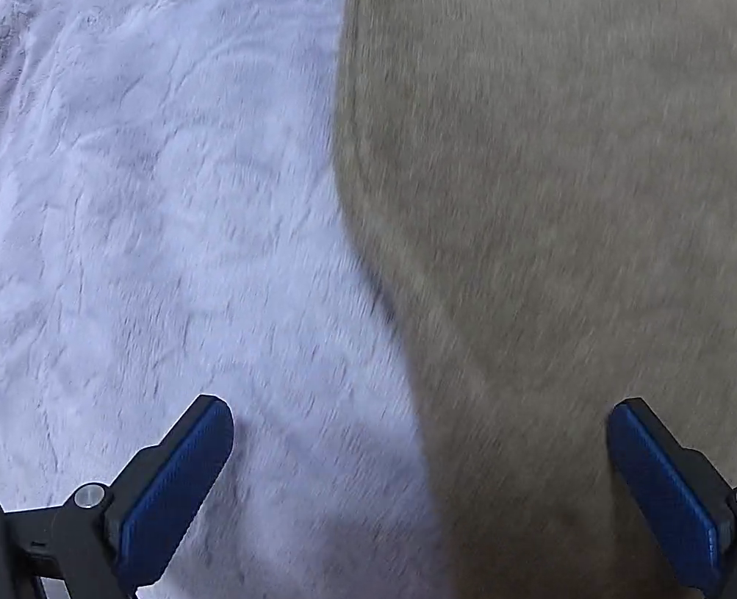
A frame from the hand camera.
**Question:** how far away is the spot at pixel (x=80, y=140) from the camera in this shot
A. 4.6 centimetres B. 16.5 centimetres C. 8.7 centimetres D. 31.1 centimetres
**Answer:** B

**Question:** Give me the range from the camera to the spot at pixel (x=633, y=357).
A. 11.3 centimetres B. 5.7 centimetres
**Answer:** A

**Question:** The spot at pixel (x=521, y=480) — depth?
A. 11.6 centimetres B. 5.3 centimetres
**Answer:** A

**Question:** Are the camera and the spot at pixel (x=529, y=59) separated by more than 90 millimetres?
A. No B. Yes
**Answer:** B

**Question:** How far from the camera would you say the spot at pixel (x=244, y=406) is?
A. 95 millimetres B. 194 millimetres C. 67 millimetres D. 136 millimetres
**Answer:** D

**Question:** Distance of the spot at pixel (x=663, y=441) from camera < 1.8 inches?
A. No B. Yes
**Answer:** A

